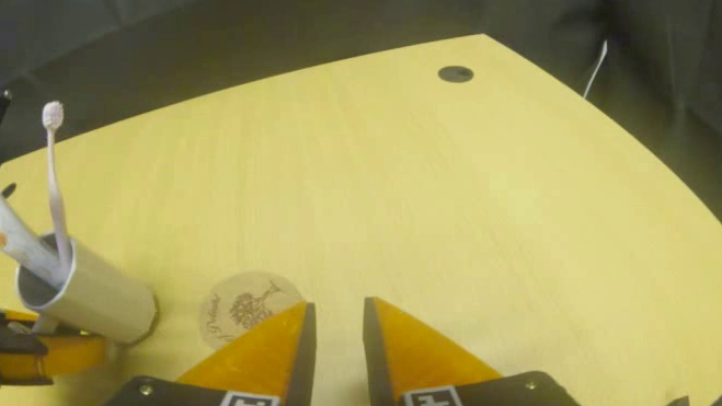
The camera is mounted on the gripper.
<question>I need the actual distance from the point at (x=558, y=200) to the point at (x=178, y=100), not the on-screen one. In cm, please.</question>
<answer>around 64.2 cm</answer>
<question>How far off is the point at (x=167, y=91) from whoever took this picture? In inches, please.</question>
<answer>around 22.6 in</answer>
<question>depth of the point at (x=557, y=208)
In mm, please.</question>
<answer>around 303 mm</answer>
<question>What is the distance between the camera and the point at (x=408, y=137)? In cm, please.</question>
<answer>around 40.9 cm</answer>
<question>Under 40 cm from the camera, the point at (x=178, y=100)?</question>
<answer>no</answer>
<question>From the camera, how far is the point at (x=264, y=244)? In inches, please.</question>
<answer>around 12.6 in</answer>
